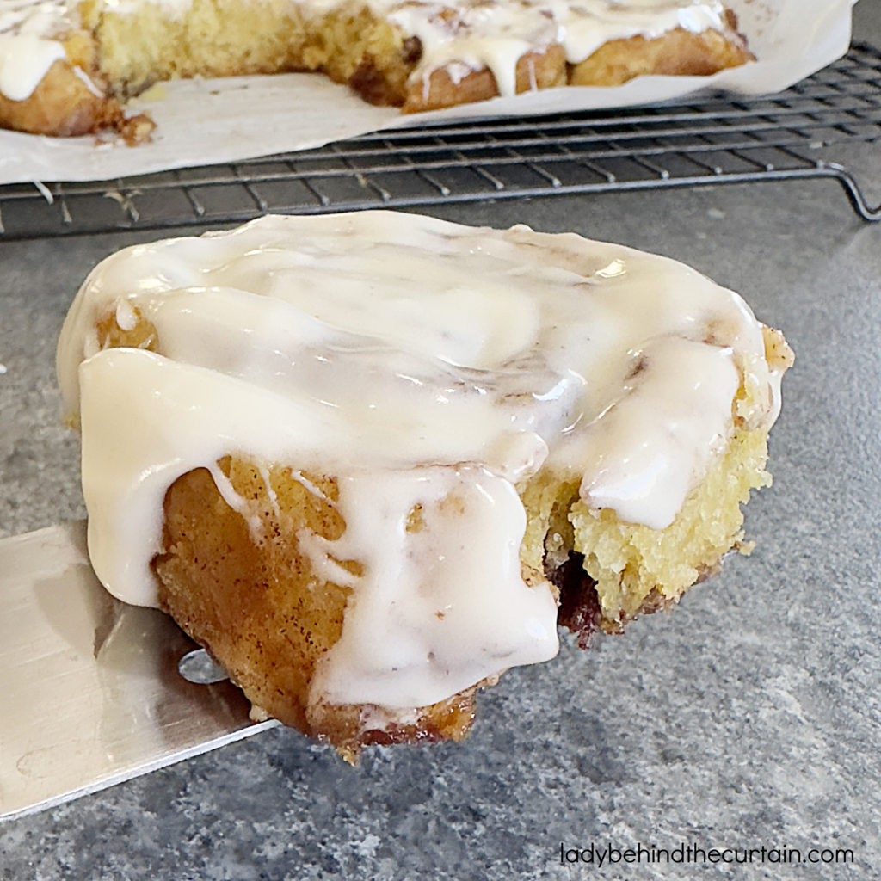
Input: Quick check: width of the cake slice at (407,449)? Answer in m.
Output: Around 0.085 m, I'd say.
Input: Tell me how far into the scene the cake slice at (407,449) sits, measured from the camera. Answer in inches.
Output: The depth is 7.4 in.
